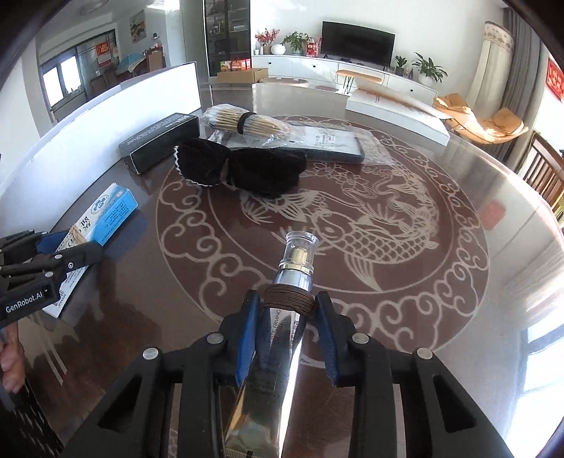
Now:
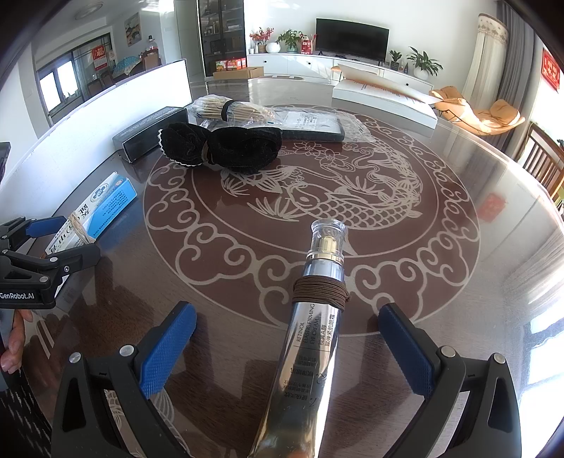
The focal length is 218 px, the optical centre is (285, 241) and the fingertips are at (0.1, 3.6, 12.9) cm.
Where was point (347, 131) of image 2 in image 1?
[366, 152]
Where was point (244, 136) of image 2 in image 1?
[270, 161]
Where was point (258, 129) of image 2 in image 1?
[282, 151]
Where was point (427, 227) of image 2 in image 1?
[443, 258]
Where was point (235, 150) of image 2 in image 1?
[259, 174]
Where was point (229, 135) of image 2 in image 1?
[253, 158]
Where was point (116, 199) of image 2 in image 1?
[117, 210]
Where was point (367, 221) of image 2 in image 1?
[390, 254]
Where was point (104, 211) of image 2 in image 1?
[106, 223]
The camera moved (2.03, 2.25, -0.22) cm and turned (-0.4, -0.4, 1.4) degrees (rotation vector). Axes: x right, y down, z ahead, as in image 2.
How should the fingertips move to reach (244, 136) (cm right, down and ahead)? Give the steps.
In image 1: (270, 161)
Lens distortion: too large to triangulate
Estimated depth ~ 16.0 cm
Right of the camera ~ -3.4 cm
Down from the camera ~ -8.5 cm
Offset = (right, down, depth) - fingertips = (-3.4, -8.5, 16.0) - (0.1, 3.6, 12.9) = (-3.5, -12.1, 3.1) cm
Between the fingers? no
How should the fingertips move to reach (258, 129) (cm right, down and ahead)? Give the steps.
In image 1: (282, 151)
Lens distortion: too large to triangulate
Estimated depth ~ 16.3 cm
Right of the camera ~ -2.3 cm
Down from the camera ~ -9.3 cm
Offset = (right, down, depth) - fingertips = (-2.3, -9.3, 16.3) - (0.1, 3.6, 12.9) = (-2.4, -12.9, 3.4) cm
Between the fingers? no
